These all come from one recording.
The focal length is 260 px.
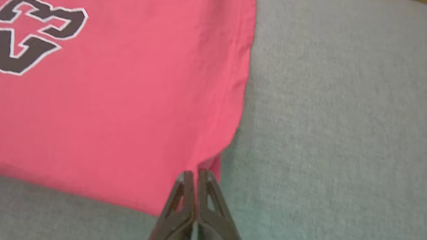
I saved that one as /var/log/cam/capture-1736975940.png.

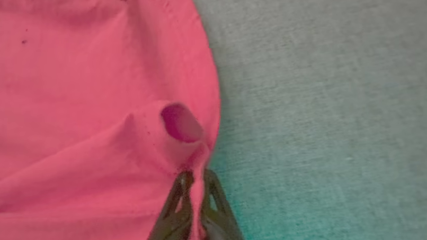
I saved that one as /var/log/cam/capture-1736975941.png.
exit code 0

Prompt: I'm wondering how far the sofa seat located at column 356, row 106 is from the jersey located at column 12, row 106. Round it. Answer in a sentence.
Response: The estimated distance from the sofa seat located at column 356, row 106 to the jersey located at column 12, row 106 is 7 inches.

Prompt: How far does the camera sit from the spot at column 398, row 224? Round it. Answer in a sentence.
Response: Measured from the camera, the spot at column 398, row 224 is 4 inches away.

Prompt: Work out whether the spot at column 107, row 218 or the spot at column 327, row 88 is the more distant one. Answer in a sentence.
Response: Comparing the spot at column 107, row 218 with the spot at column 327, row 88, the object at greater depth is the spot at column 327, row 88.

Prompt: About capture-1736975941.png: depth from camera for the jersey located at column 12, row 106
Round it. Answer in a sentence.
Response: Measured from the camera, the jersey located at column 12, row 106 is 5 inches away.

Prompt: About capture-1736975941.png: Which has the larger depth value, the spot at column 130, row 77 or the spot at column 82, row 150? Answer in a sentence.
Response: Ranking the spot at column 130, row 77 and the spot at column 82, row 150 by depth, the farther comes out as the spot at column 130, row 77.

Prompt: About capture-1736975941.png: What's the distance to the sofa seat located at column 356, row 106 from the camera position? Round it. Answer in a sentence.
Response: The camera is separated from the sofa seat located at column 356, row 106 by 5 inches.

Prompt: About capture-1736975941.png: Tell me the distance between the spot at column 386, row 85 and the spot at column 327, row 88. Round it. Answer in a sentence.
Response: The 3D distance between the spot at column 386, row 85 and the spot at column 327, row 88 comes to 1 inch.

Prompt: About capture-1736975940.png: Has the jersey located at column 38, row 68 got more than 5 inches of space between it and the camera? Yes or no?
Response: yes

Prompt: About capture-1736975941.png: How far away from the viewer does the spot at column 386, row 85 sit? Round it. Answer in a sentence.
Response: The camera depth at the spot at column 386, row 85 is 5 inches.

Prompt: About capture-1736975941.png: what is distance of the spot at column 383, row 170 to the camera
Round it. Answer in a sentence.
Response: From the lens, the spot at column 383, row 170 is about 4 inches away.

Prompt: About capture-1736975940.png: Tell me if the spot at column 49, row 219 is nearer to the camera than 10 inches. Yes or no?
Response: yes

